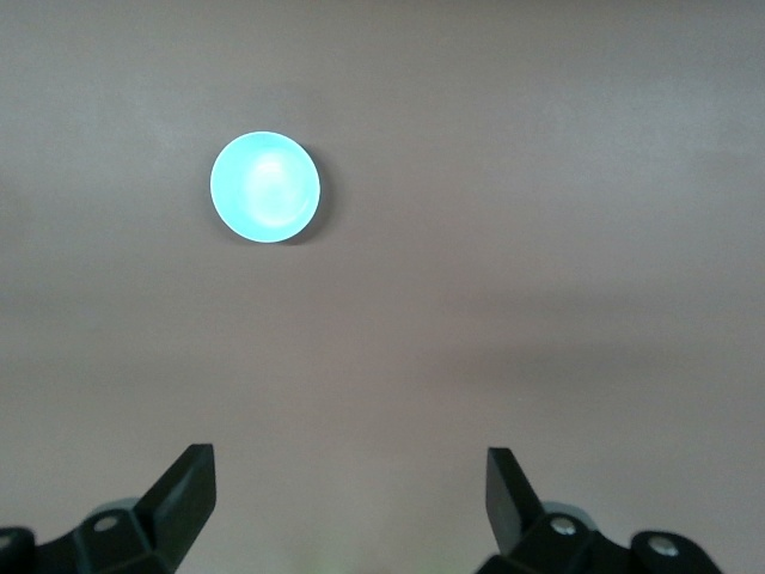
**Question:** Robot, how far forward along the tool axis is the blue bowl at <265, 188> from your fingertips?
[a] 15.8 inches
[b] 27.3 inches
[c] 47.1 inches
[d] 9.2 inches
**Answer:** a

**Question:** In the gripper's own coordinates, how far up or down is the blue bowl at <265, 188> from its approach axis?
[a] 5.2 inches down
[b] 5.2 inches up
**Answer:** b

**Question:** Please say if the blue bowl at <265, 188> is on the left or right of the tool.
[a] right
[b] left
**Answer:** b

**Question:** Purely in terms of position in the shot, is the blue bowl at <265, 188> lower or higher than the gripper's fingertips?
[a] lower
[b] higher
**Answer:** b

